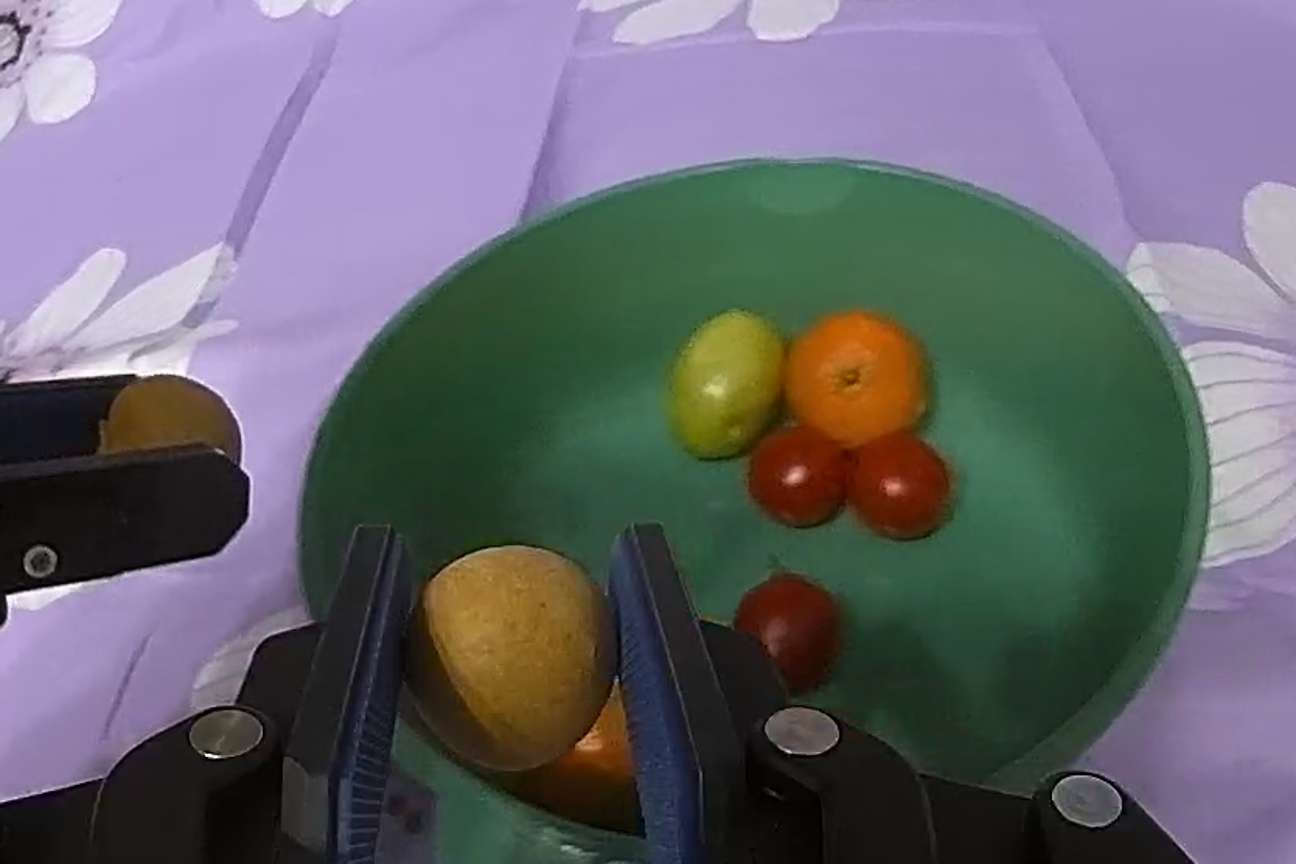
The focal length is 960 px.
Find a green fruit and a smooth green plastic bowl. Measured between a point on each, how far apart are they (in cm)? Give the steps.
Green fruit: at (726, 379), depth ≈ 27.8 cm
Smooth green plastic bowl: at (501, 415), depth ≈ 28.4 cm
Difference across the image ≈ 6.8 cm
Depth difference = 28.4 - 27.8 = 0.6 cm
Distance = sqrt(difference across the image^2 + depth difference^2) = sqrt(6.8^2 + 0.6^2) = 6.8 cm
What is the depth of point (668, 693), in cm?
8.6
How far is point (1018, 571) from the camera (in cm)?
22.4
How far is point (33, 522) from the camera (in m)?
0.12
